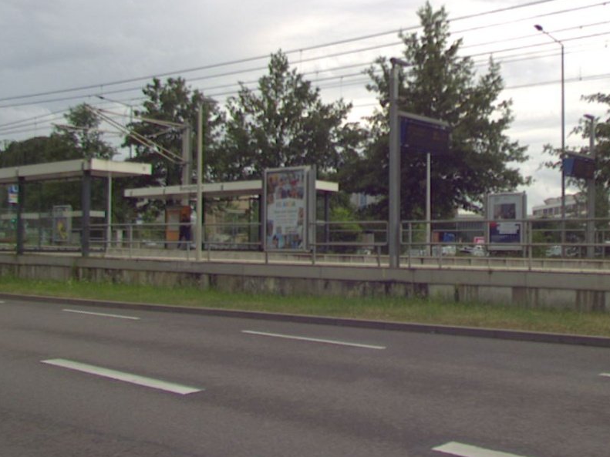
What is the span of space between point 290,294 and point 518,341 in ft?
23.1

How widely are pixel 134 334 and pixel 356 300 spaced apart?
4.47 meters

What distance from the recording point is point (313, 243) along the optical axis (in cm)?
1697

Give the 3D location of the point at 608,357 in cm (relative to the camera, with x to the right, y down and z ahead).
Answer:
(367, 152, 897)

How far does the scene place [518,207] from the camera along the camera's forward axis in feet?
80.1

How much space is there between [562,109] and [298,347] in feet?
102

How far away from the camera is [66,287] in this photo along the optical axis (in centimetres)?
2123

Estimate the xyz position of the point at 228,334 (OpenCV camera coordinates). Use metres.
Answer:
(-1.15, 1.61, 12.13)

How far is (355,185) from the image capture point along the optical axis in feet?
136

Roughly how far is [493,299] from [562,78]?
27.3m

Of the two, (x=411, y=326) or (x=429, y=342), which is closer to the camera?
(x=429, y=342)

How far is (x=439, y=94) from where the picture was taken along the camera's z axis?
134 ft

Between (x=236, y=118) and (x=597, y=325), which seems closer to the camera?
(x=597, y=325)

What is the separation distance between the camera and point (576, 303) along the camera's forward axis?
12.6m

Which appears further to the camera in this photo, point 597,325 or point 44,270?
point 44,270

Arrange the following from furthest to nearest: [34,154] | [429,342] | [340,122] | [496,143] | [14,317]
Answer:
1. [34,154]
2. [340,122]
3. [496,143]
4. [14,317]
5. [429,342]

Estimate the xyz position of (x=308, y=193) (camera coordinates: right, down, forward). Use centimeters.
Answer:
(13, -75, 1695)

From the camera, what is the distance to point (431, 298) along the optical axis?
14370mm

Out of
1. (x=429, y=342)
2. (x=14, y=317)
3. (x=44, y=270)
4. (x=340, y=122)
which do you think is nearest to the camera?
(x=429, y=342)

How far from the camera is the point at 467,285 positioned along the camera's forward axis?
1398cm

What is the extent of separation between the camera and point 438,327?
38.3 feet

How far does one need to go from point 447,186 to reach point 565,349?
29959 mm

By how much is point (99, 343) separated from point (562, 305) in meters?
7.41
